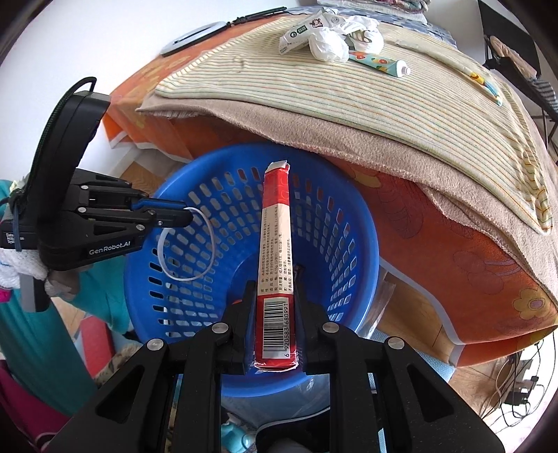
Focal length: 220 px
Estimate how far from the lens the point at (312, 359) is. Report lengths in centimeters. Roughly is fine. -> Approximately 7 centimeters.
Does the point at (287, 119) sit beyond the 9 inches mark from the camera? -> no
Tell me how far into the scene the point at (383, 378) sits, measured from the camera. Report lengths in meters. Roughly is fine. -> Close to 0.06 meters.
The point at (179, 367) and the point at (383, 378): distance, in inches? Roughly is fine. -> Close to 3 inches.
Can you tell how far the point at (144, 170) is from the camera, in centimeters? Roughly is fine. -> Approximately 67 centimeters.
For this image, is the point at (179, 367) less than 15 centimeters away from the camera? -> yes
